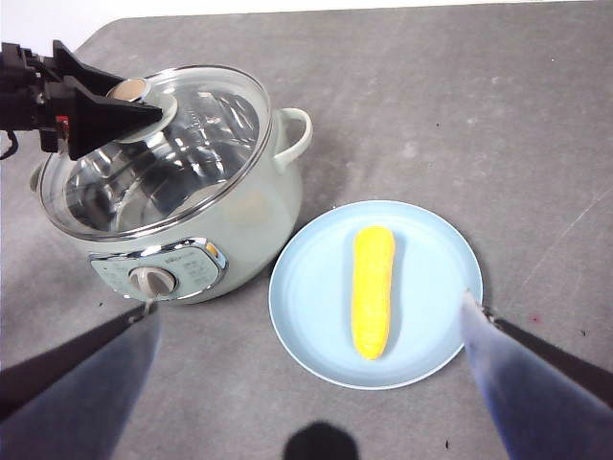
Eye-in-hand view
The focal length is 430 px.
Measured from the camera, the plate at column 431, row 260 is 17 inches away.
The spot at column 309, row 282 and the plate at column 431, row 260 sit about 5 inches from each other.
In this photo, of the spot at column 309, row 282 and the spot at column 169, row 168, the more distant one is the spot at column 169, row 168.
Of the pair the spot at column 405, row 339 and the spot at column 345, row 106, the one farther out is the spot at column 345, row 106.
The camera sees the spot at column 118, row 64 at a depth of 33 inches.
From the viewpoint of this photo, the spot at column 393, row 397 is 14 inches away.
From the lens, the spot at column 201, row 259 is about 15 inches away.
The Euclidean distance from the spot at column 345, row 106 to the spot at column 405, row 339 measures 14 inches.
